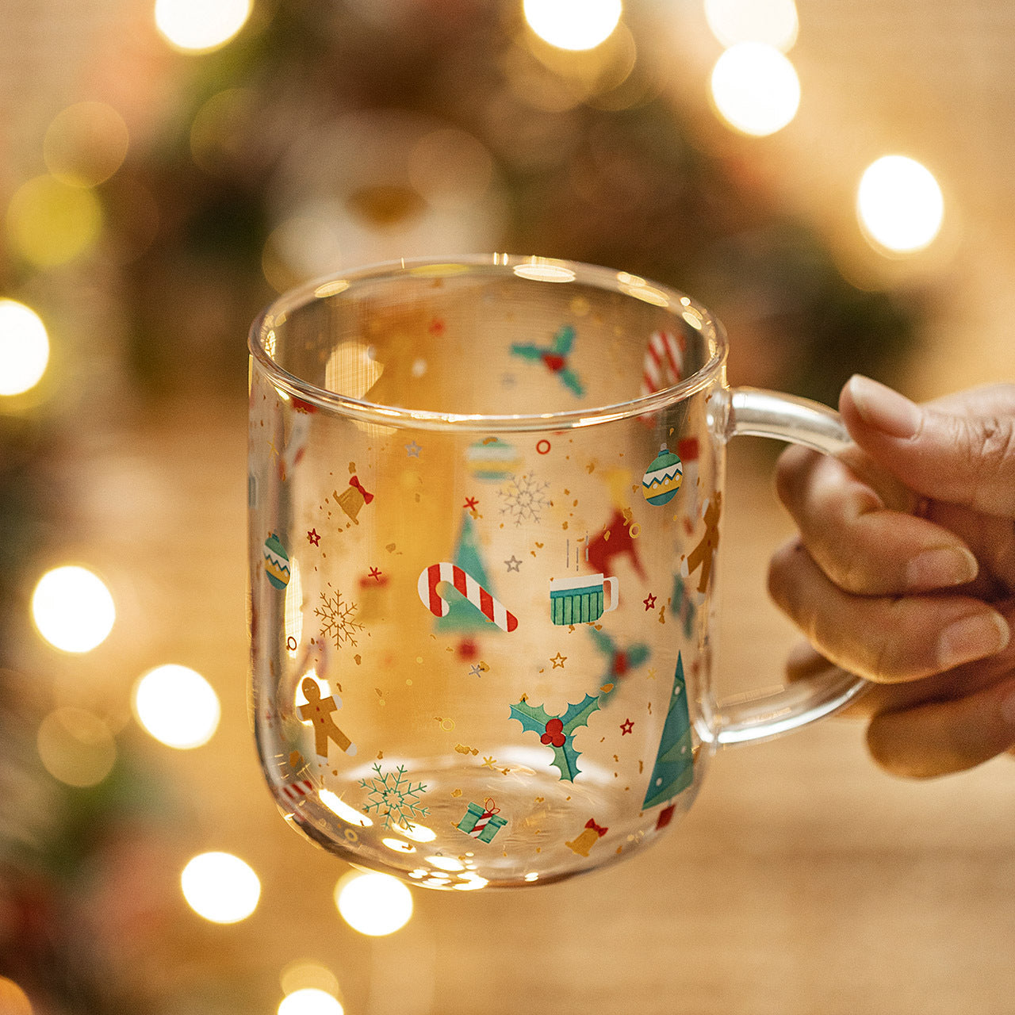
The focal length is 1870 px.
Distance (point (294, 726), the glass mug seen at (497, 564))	2.0 inches
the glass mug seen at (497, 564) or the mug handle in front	the glass mug
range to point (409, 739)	12.1 inches
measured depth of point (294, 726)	12.8 inches
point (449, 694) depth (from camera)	12.0 inches
